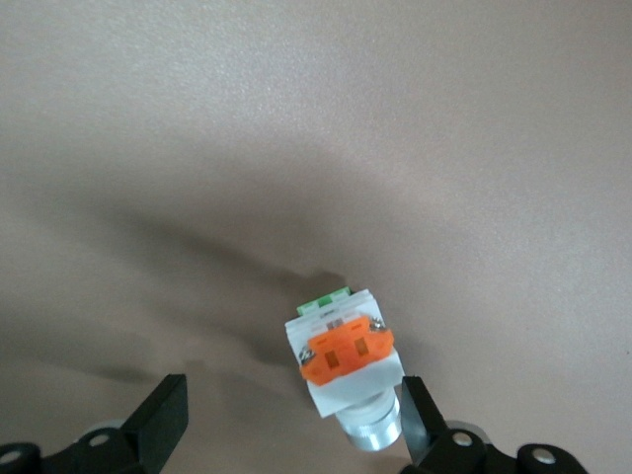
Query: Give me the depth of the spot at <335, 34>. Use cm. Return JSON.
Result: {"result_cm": 13.7}
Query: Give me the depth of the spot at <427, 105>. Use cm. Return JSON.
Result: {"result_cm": 15.0}
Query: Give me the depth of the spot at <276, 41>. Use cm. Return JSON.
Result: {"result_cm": 13.4}
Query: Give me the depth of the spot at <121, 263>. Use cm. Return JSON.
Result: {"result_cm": 14.5}
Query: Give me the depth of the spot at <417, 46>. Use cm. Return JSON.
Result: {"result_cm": 14.3}
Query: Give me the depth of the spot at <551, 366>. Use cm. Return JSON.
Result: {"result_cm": 19.9}
